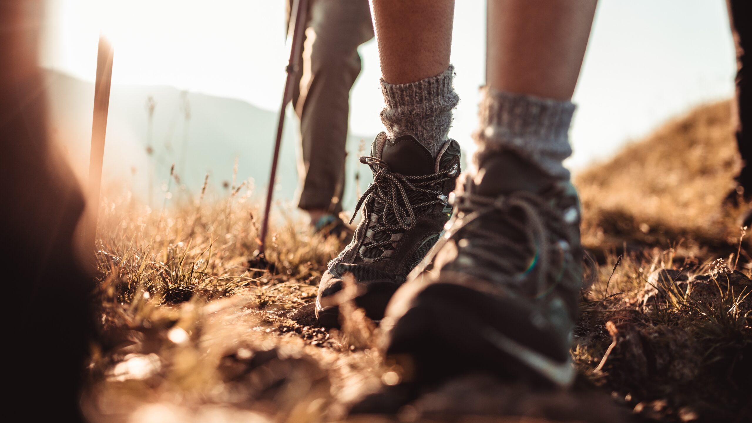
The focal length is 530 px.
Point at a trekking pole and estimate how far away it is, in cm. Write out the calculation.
Location: (99, 132)
Opposite edges: (92, 249), (105, 38)
Apparent size = √((105 - 92)² + (249 - 38)²) = 211 px
Actual size ≈ 22.4 cm
Depth = focal length × actual size / apparent size = 530 × 22.4 / 211 = 56.3 cm
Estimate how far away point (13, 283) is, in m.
0.480
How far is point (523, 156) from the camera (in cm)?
50.3
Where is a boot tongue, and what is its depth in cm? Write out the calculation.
Location: (509, 176)
Opposite edges: (474, 176), (552, 178)
Apparent size = √((552 - 474)² + (178 - 176)²) = 78 px
Actual size ≈ 7.5 cm
Depth = focal length × actual size / apparent size = 530 × 7.5 / 78 = 51.0 cm
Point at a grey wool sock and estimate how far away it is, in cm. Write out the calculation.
Location: (525, 129)
Opposite edges: (478, 110), (571, 147)
Apparent size = √((571 - 478)² + (147 - 110)²) = 100 px
Actual size ≈ 9.6 cm
Depth = focal length × actual size / apparent size = 530 × 9.6 / 100 = 50.9 cm
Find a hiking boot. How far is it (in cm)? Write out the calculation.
Location: (496, 284)
Opposite edges: (438, 381), (550, 177)
Apparent size = √((550 - 438)² + (381 - 177)²) = 233 px
Actual size ≈ 21.0 cm
Depth = focal length × actual size / apparent size = 530 × 21.0 / 233 = 47.8 cm
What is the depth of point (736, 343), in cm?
59.0
